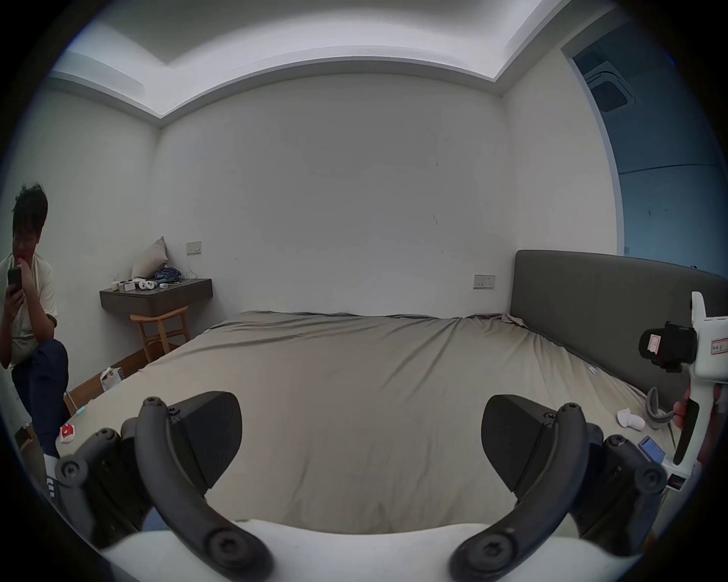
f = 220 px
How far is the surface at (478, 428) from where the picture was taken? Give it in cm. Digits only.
43.6
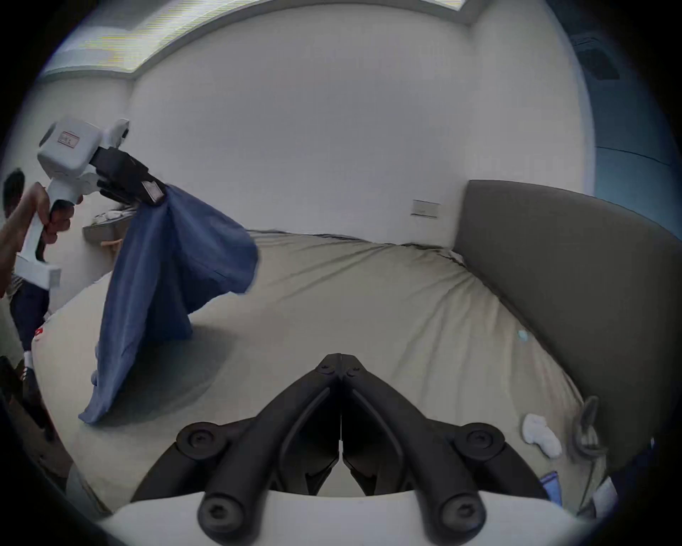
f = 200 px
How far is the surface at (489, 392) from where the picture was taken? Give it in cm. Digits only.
31.9
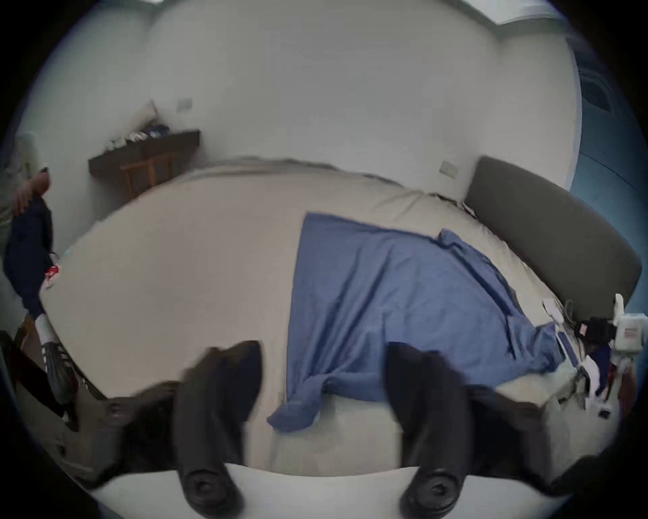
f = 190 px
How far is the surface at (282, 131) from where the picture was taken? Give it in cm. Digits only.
114.6
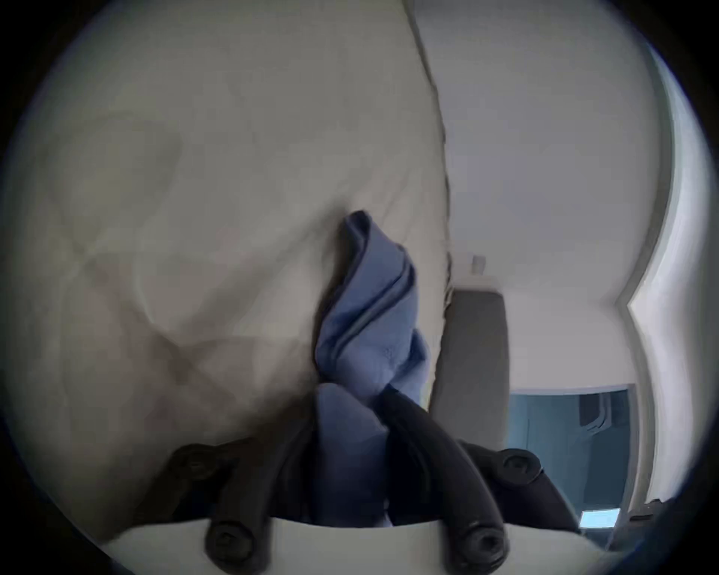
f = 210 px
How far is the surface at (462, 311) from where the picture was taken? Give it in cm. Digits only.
151.8
